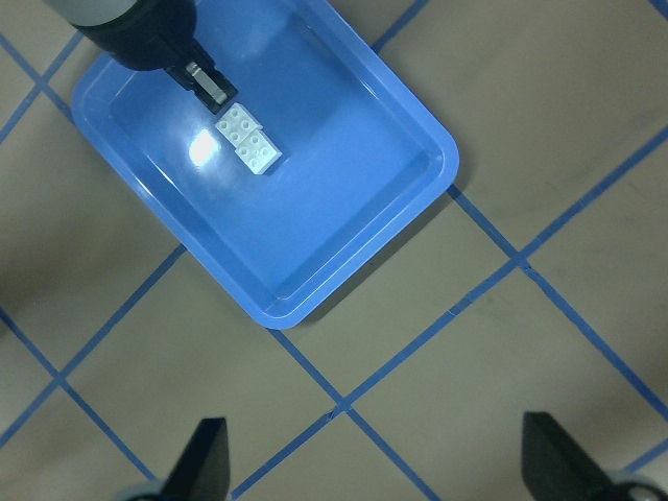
Question: Guess how far point column 372, row 54 is from the lens. Tell me briefly.
Answer: Somewhere near 43.9 cm.

Question: distance camera point column 611, row 253
Tell me briefly.
Answer: 46.0 cm, roughly.

Question: Give the 3D distance separating point column 307, row 306 and point column 149, row 418. Tell me briefly.
Answer: They're about 25.3 cm apart.

Question: How far apart are point column 534, row 51 and point column 177, row 91 in real space, point to point? Tell me briefly.
Answer: Looks like 35.3 cm.

Question: Distance of point column 149, row 418 from the lens? Tell me briefly.
Answer: The camera is 57.3 cm from point column 149, row 418.

Question: I'm wondering how far point column 563, row 354 is from point column 611, row 253. Tell me briefly.
Answer: 10.9 cm

